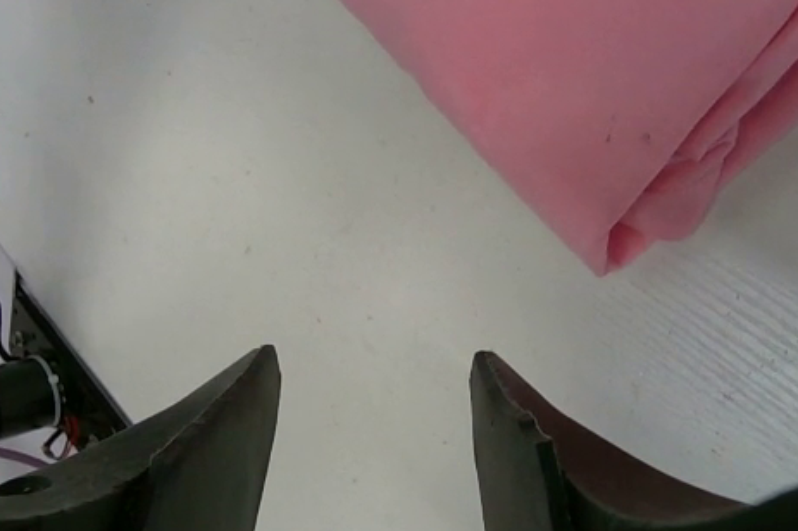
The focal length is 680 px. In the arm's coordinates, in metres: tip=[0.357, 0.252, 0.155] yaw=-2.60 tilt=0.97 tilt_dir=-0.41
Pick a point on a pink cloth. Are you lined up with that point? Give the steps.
Pink cloth: at (621, 28)
Going straight down, the gripper lands at: (621, 292)
Offset right in the picture: about 0.010 m
Offset up in the picture: about 0.088 m
Picture right, in the arm's axes = (cos(yaw), sin(yaw)) = (cos(-2.60), sin(-2.60)) = (-0.857, -0.516)
Picture up, in the arm's axes = (-sin(yaw), cos(yaw)) = (0.516, -0.857)
Move = offset right * picture right + offset up * picture up = 0.010 * (-0.857, -0.516) + 0.088 * (0.516, -0.857) = (0.037, -0.081) m
Goal = tip + move = (0.357, 0.252) + (0.037, -0.081) = (0.394, 0.171) m
Length of the move = sqrt(0.037^2 + (-0.081)^2) = 0.089 m
Lined up (within 0.02 m)? 0.089 >= 0.02, so no
